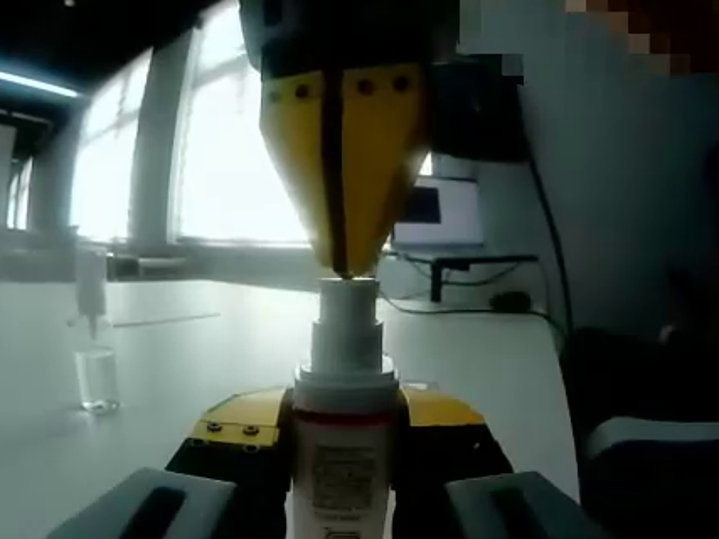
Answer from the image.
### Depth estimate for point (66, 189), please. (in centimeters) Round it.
306 centimeters

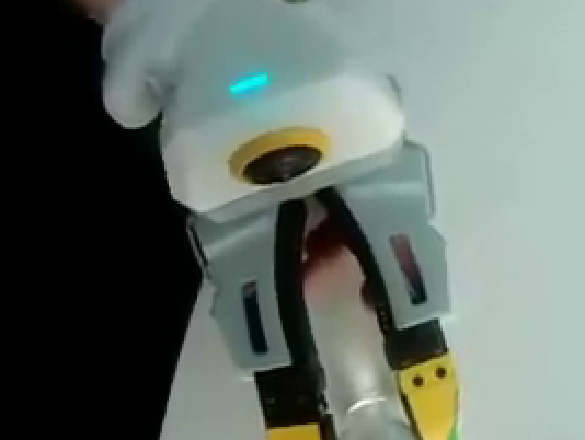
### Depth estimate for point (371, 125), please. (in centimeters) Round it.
12 centimeters

